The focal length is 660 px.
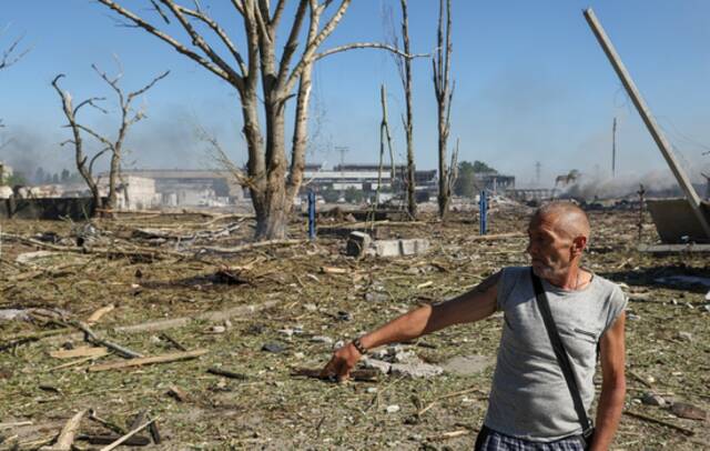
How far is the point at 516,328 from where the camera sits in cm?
247

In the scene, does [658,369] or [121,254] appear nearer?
[658,369]

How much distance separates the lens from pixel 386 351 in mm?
6152

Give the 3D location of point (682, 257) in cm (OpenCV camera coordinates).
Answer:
(606, 58, 1212)

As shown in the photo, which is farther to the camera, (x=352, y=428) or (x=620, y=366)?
(x=352, y=428)

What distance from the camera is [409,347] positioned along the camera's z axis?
6.45 m

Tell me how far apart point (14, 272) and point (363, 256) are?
608cm

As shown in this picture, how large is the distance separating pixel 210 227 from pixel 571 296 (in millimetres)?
14538

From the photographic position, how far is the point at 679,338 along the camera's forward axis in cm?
674

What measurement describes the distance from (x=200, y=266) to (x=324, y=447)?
6889 mm

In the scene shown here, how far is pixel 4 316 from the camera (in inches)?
283

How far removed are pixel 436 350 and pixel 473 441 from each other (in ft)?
7.09

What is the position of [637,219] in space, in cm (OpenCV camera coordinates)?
(1147, -25, 2666)

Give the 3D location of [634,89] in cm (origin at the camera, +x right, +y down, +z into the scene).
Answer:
(446, -217, 1050)

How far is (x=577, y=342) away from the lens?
241 cm

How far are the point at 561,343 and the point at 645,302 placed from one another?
696 centimetres

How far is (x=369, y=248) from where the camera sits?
43.4 ft

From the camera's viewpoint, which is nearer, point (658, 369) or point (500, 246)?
point (658, 369)

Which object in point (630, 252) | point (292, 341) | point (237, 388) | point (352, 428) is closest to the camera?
point (352, 428)

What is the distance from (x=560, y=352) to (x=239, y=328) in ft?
17.6

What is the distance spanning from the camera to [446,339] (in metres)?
6.81

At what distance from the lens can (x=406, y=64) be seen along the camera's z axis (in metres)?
25.5

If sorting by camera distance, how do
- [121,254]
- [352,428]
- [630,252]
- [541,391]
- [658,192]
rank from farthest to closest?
1. [658,192]
2. [630,252]
3. [121,254]
4. [352,428]
5. [541,391]
